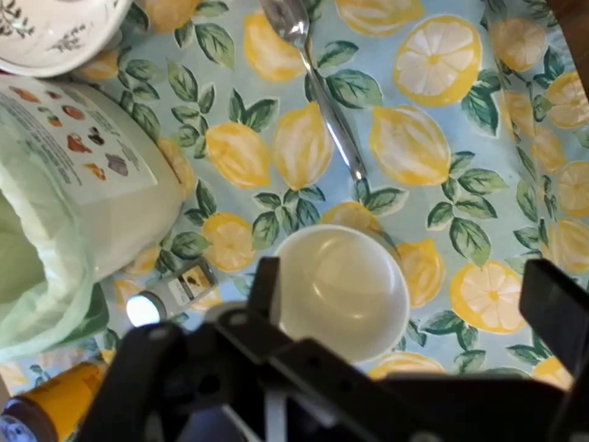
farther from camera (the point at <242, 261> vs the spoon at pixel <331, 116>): The point at <242, 261>.
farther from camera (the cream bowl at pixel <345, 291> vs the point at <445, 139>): The cream bowl at pixel <345, 291>.
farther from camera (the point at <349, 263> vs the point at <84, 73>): The point at <84, 73>.
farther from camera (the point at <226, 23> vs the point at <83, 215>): The point at <226, 23>.
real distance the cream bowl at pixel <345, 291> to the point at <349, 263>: 3.3 cm.
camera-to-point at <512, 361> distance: 44.5 cm.
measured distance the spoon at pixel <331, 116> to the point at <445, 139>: 11.2 cm.
